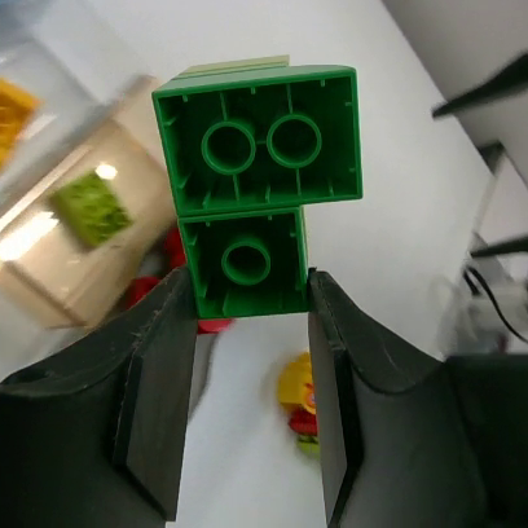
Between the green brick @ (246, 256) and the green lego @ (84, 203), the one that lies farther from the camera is the green lego.
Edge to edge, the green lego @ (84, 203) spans 36 mm.
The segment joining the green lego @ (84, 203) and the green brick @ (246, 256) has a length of 227 mm.
